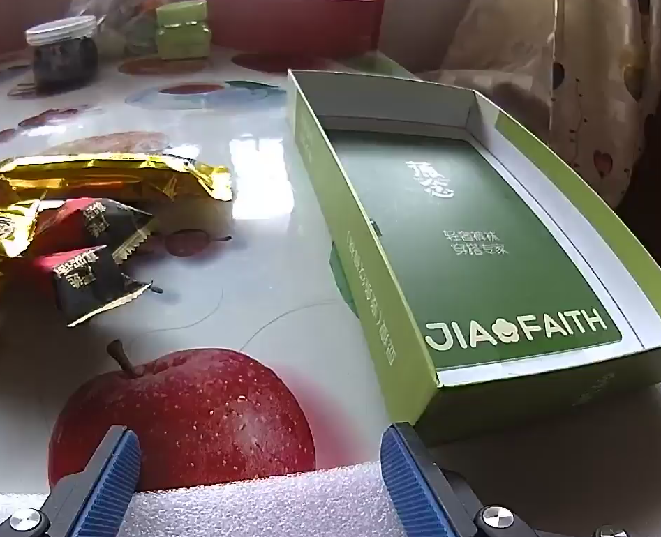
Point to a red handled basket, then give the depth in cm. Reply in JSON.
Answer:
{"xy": [294, 3], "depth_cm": 38.8}

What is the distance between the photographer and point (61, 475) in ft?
0.32

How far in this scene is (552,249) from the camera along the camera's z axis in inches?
8.45

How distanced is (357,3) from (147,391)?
45.8 centimetres

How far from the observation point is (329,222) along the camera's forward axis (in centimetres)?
19.7

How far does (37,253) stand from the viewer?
125 millimetres

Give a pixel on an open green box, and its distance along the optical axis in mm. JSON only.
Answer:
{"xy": [489, 258], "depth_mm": 198}

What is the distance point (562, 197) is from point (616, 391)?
127 millimetres

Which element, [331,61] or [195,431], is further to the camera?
[331,61]

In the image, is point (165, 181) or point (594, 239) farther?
point (594, 239)

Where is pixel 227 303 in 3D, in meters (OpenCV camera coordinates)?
(-0.038, 0.013, 0.158)

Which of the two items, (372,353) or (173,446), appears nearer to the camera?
(173,446)

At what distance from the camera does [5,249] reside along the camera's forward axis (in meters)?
0.12

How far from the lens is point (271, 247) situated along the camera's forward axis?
0.605ft

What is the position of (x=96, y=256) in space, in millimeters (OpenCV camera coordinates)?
(-77, -5, 128)

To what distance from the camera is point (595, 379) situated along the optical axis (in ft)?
0.40

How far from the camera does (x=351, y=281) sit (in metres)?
0.17

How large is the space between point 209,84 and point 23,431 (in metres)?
0.31

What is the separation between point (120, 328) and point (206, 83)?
264 millimetres
